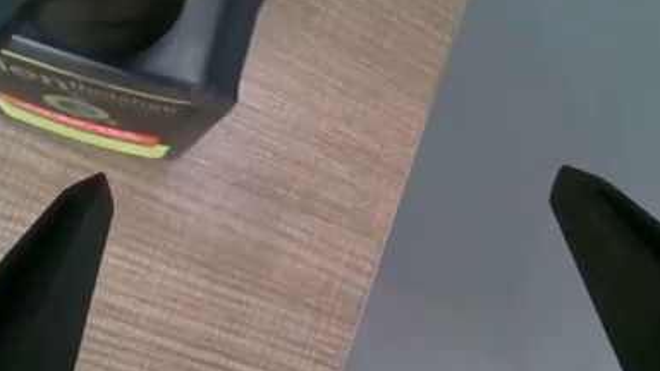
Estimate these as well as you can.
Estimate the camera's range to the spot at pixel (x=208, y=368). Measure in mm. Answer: I'd estimate 199 mm.
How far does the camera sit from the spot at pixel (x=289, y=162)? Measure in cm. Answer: Roughly 21.7 cm from the viewpoint.
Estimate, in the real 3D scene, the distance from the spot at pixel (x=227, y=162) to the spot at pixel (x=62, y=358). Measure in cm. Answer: Around 12.3 cm.
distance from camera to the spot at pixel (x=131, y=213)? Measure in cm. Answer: Roughly 19.2 cm from the viewpoint.
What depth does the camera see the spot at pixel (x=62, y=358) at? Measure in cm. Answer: I'd estimate 9.0 cm.
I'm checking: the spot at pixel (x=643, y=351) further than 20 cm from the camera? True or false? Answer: false
